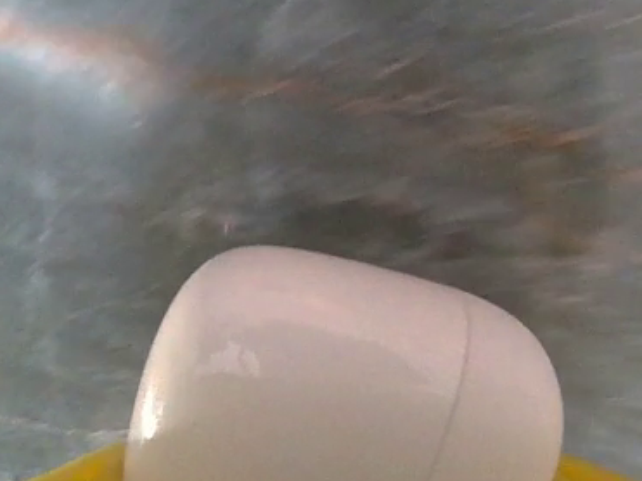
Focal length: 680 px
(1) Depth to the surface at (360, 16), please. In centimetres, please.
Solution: 7.2cm.
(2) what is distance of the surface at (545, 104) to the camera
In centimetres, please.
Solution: 7.5cm.
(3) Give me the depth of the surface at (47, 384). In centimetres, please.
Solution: 10.7cm.
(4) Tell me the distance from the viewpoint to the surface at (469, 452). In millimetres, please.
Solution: 68mm.
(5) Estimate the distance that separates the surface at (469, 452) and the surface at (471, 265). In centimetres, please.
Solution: 2.7cm.
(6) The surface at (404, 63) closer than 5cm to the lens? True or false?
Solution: False.
